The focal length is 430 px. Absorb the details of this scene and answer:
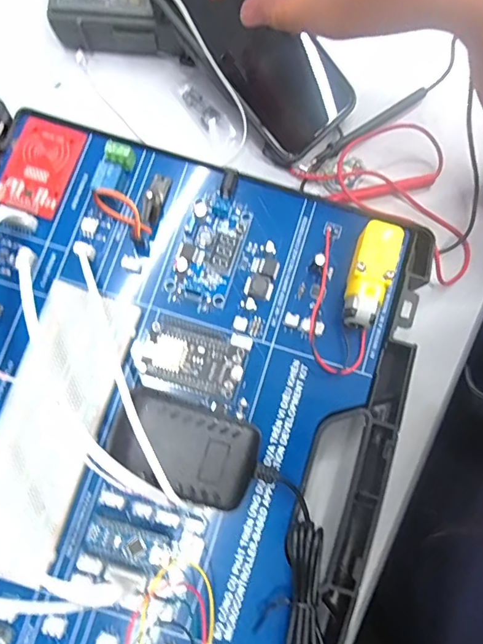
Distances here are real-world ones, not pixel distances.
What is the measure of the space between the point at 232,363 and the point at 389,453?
10.8cm

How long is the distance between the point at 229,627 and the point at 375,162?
335 millimetres

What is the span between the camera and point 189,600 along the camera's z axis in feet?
0.765

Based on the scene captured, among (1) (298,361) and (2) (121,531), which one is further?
(1) (298,361)

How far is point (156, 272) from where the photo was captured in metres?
0.276

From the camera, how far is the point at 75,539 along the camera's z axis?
237 millimetres

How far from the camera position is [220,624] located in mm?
233

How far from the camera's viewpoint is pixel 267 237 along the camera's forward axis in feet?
0.926

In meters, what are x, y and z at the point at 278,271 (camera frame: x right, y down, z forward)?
(0.023, -0.030, 0.278)

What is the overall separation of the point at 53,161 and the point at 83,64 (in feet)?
0.369

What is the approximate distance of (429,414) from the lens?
0.977 feet

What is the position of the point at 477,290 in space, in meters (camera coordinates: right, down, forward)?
(0.169, -0.021, 0.319)

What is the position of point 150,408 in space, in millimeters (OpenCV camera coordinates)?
(-48, 46, 221)

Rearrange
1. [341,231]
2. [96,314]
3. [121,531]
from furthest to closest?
[341,231] → [96,314] → [121,531]

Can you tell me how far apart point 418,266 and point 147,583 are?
0.823ft

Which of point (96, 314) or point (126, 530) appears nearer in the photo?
point (126, 530)

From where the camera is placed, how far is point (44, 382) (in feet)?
0.809

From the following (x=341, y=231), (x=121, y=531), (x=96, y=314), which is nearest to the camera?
(x=121, y=531)

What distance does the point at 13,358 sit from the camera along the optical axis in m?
0.256

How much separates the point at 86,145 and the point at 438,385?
0.285m

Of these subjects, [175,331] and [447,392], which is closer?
[175,331]

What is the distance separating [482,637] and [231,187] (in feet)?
0.971

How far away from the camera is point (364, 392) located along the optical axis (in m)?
0.266
